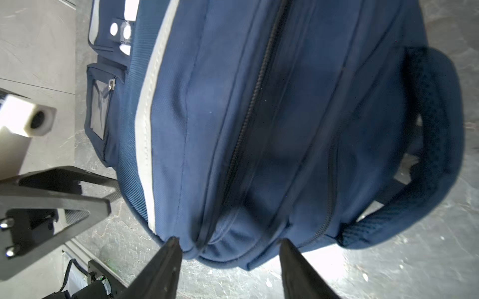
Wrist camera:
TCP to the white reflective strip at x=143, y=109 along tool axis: 1.8 in
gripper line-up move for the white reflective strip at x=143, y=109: left by 2.3 in, then up by 2.4 in
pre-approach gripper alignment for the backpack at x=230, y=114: left by 0.1 in, then up by 2.6 in
